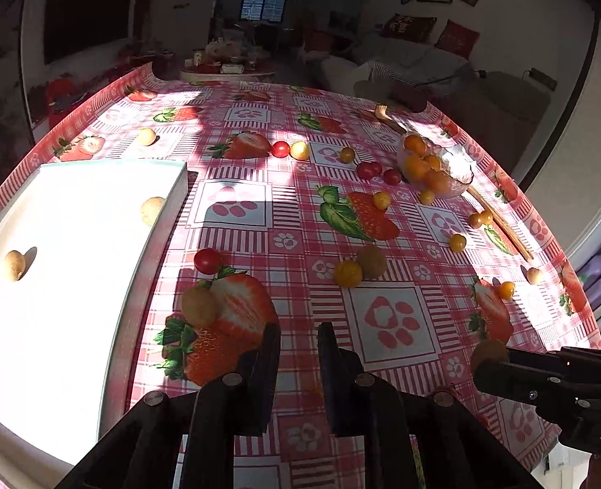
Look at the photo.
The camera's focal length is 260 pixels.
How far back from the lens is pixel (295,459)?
The depth is 4.2 in.
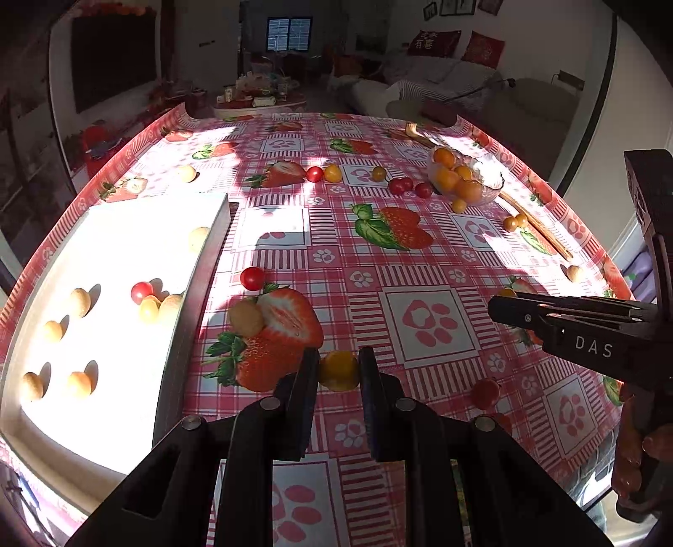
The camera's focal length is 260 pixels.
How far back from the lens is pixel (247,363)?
The depth is 6.3 in.
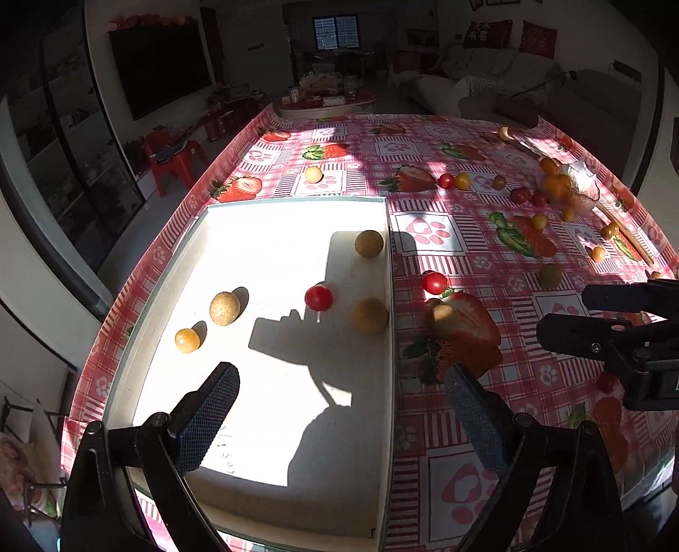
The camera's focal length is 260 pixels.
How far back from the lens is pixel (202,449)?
The depth is 2.6 in.
